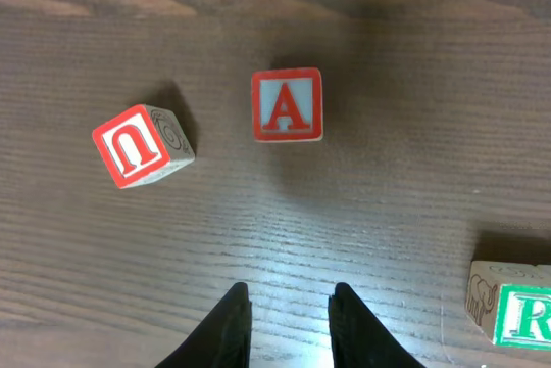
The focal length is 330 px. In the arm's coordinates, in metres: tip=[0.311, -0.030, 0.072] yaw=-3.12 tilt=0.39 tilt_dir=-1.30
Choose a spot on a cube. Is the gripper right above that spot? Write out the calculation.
Cube: at (287, 104)
Where the gripper would land: (300, 235)
Gap right in the picture ≈ -0.005 m
Gap up in the picture ≈ 0.064 m
Picture right, in the arm's axes = (cos(yaw), sin(yaw)) = (cos(-3.12), sin(-3.12)) = (-1.000, -0.022)
Picture up, in the arm's axes = (-sin(yaw), cos(yaw)) = (0.022, -1.000)
Move = gap right × picture right + gap up × picture up = -0.005 × (-1.000, -0.022) + 0.064 × (0.022, -1.000) = (0.006, -0.064) m
New position = tip + move = (0.311, -0.030) + (0.006, -0.064) = (0.317, -0.094) m
Distance to move = √(0.006² + (-0.064)²) = 0.064 m
Lined up (within 0.02 m)? 0.064 ≥ 0.02, so no
